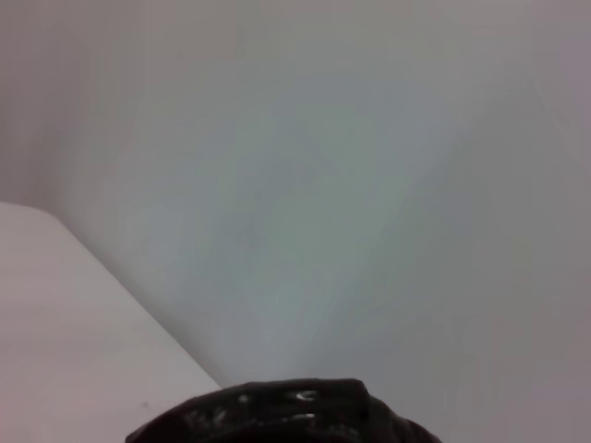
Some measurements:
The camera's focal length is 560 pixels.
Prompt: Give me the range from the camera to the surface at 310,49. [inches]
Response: About 20 inches

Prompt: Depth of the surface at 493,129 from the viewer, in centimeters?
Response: About 41 centimeters

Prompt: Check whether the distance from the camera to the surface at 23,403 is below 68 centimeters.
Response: Yes

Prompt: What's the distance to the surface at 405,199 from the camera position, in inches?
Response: About 18 inches

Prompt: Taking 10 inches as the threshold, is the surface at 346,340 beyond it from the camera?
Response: Yes

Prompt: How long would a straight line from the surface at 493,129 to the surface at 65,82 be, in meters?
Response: About 0.60 meters

